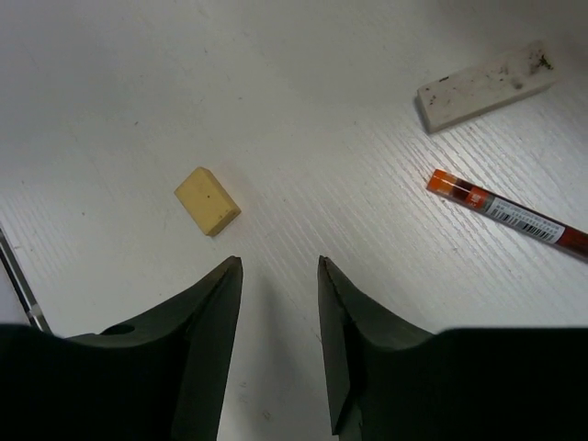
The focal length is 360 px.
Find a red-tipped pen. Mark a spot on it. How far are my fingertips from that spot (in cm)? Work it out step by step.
Where the fingertips would meet: at (279, 266), depth: about 14.9 cm
Red-tipped pen: at (510, 216), depth: about 15.7 cm
Ahead = object depth - fingertip depth = 15.7 - 14.9 = 0.8 cm
Right of the fingertips: about 10.1 cm
Down from the fingertips: about -2.1 cm
Distance = sqrt(ahead^2 + right^2 + down^2) = sqrt(0.8^2 + 10.1^2 + (-2.1)^2) = 10.3 cm
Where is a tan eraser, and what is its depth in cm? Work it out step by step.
Position in the image: (209, 201)
Opposite edges: (187, 177), (225, 226)
Size in the image = sqrt((225 - 187)^2 + (226 - 177)^2) = 62 px
Actual size: about 3.4 cm
Distance = focal length * actual size / size in the image = 360 * 3.4 / 62 = 19.7 cm
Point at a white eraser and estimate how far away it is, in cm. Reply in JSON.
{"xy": [486, 84], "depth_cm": 15.7}
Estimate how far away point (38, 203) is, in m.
0.247
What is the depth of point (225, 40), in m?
0.208
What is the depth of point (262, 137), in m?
0.199
